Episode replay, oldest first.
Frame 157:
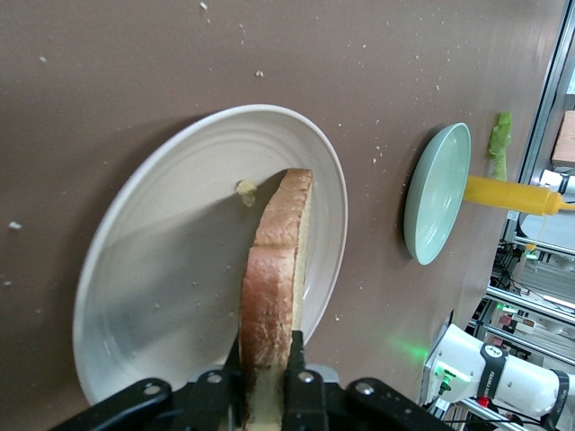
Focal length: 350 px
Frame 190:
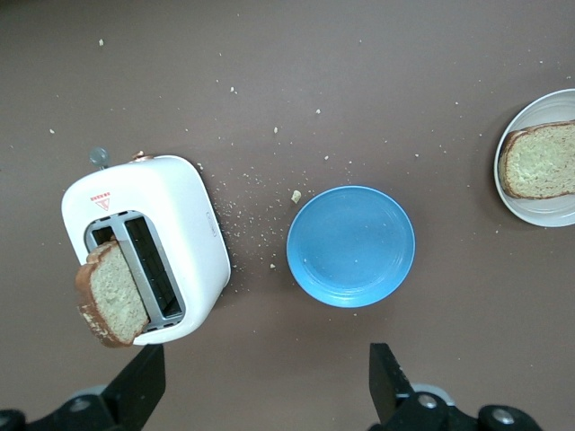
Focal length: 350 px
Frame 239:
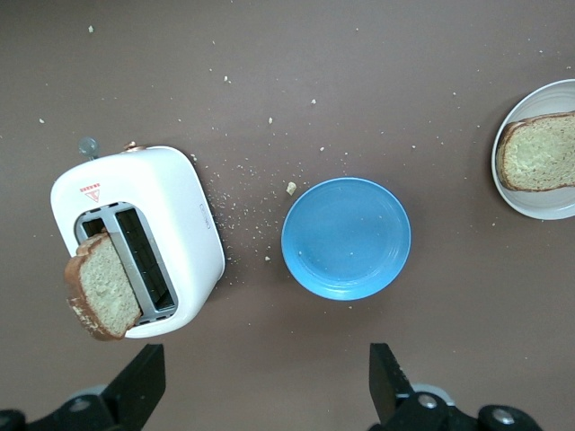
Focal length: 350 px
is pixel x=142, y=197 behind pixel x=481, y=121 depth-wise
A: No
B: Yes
A
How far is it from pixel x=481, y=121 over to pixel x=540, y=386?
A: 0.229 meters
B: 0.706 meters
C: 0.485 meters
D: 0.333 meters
C
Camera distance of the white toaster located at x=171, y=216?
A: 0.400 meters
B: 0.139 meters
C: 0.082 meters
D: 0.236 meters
A
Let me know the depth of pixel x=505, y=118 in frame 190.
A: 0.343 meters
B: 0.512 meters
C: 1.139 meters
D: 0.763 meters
B
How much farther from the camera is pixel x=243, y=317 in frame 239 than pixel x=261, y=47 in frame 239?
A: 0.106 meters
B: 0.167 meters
A
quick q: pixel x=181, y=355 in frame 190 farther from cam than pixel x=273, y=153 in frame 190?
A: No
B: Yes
B
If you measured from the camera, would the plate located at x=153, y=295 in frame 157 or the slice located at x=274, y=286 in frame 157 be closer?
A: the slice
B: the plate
A
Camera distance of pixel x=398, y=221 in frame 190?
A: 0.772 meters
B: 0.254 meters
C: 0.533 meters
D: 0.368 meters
C
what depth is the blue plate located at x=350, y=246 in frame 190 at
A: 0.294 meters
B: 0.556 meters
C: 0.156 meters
B
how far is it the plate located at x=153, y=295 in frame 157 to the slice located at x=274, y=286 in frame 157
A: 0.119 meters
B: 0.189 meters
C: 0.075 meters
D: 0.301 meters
C
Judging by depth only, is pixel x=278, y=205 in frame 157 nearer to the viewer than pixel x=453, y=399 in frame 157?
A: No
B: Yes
B
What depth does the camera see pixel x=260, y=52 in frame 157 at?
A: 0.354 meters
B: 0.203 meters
B
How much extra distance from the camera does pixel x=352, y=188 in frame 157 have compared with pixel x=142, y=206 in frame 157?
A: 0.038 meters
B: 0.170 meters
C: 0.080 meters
B
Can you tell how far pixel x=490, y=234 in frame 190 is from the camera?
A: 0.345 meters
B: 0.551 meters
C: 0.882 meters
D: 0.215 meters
B
